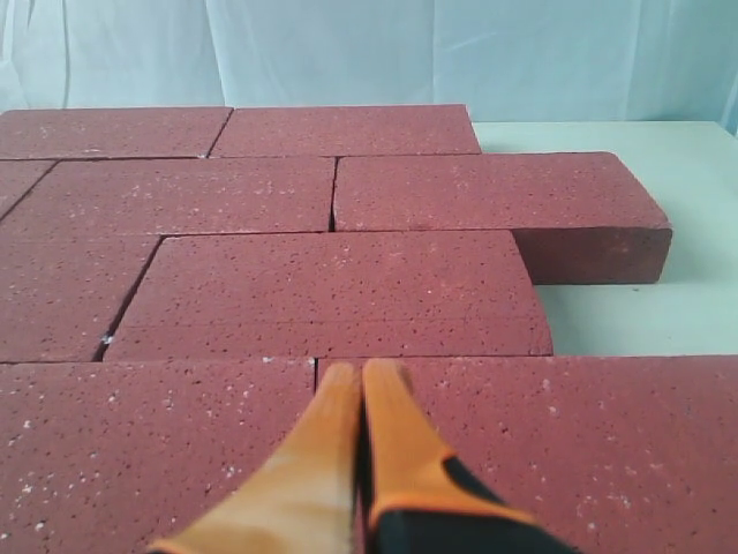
- What's the lateral misalignment of the brick @ (588, 225) relative to the jaws? Answer in inches. Round it. Reply in plain English.
- Just about 6 inches to the right.
- Estimate how much forward motion is left before the fingertips draw level with the brick @ (588, 225). Answer in inches. Round it. Reply in plain English.
- Still 11 inches.
